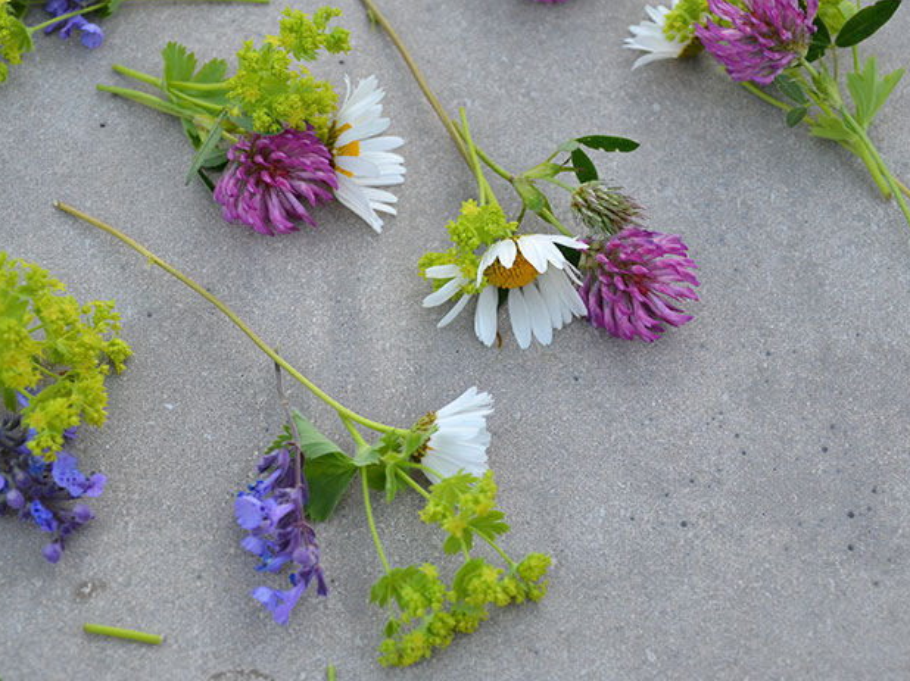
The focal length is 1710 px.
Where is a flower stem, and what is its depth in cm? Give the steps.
Position in the image: (231, 316)
Opposite edges: (58, 202), (405, 431)
Apparent span = sqrt((405 - 58)^2 + (431 - 202)^2) = 416 px
Real span: about 10.5 cm
Distance from the camera = focal length * real span / apparent span = 1710 * 10.5 / 416 = 43.2 cm
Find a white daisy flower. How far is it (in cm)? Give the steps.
Position in the image: (365, 153)
Opposite edges: (360, 81), (377, 233)
Apparent span = sqrt((377 - 360)^2 + (233 - 81)^2) = 153 px
Real span: about 4.1 cm
Distance from the camera = focal length * real span / apparent span = 1710 * 4.1 / 153 = 45.8 cm
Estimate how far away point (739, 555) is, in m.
0.417
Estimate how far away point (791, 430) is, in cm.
43.3
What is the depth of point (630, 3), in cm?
50.2
